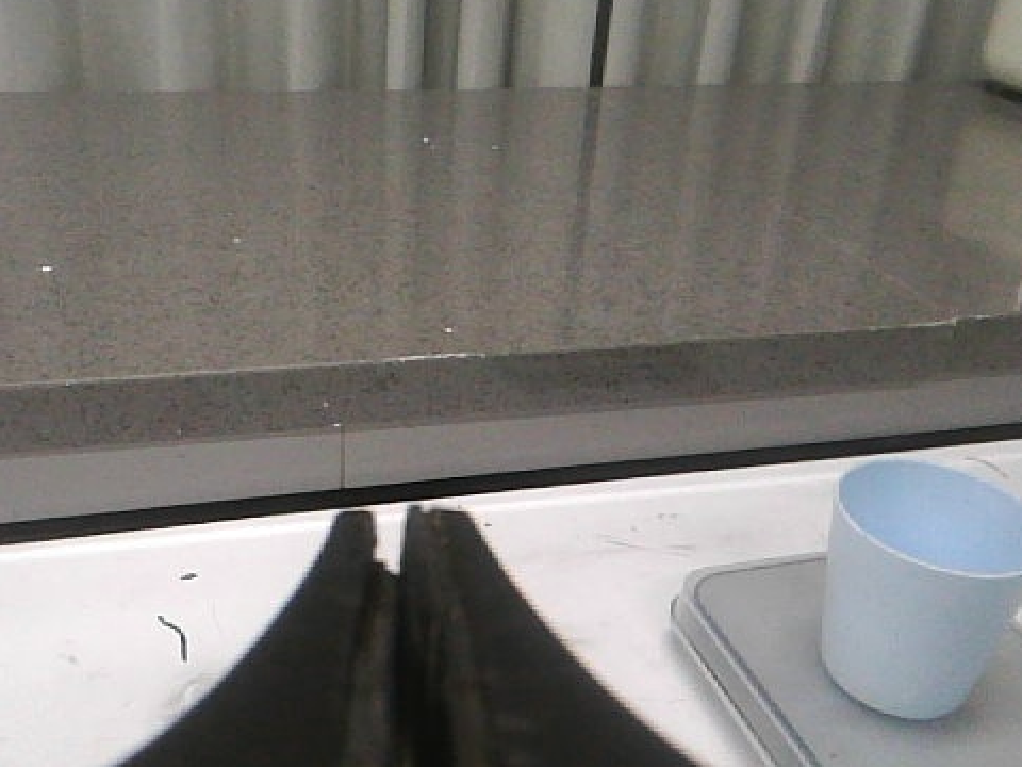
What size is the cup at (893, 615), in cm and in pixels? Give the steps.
Actual span ≈ 10.1 cm
Edge pixels: (854, 696), (965, 473)
Span in the image = √((965 - 854)² + (696 - 473)²) = 249 px
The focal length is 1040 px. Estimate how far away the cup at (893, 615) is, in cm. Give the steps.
Distance from the camera = focal length · actual span / span in the image = 1040 · 10.1 / 249 = 42.2 cm
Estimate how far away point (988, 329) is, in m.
0.638
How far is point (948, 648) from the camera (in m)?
0.392
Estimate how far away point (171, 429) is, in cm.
55.4
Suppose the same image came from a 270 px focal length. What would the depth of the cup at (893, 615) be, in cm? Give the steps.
Distance from the camera = focal length · actual span / span in the image = 270 · 10.1 / 249 = 11.0 cm
